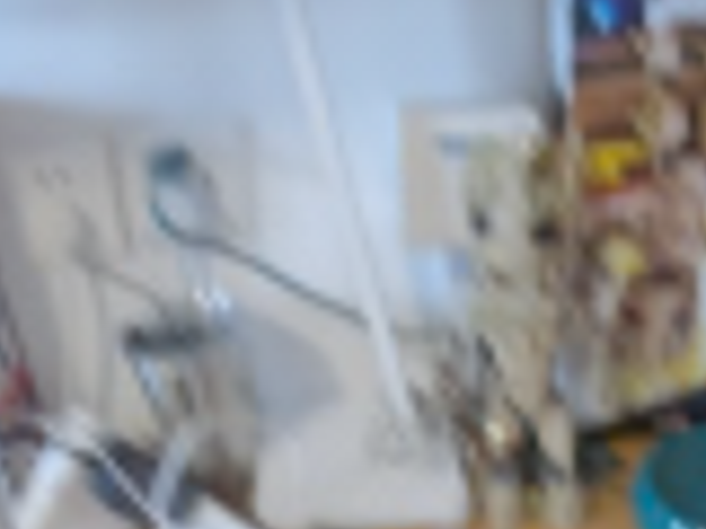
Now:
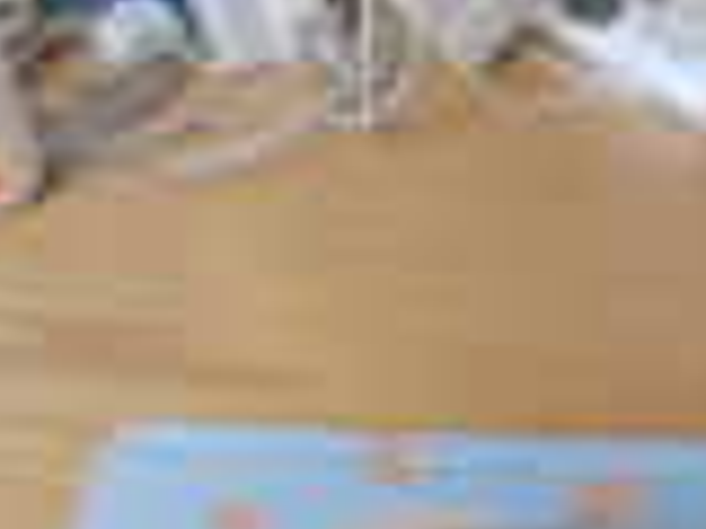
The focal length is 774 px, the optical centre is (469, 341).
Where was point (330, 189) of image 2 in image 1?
out of view
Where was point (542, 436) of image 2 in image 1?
out of view
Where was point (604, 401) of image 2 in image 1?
out of view
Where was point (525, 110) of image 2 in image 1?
out of view
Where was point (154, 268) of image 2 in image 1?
out of view
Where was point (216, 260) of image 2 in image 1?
out of view
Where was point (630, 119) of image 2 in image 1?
out of view
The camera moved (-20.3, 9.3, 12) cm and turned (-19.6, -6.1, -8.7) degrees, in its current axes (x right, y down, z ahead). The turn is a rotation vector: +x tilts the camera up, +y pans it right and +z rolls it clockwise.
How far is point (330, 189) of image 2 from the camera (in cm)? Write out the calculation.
Match in image 1: out of view, so can't triangulate
Estimated depth ≈ 33.0 cm
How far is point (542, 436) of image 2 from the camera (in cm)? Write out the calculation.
Match in image 1: out of view, so can't triangulate
Estimated depth ≈ 25.1 cm
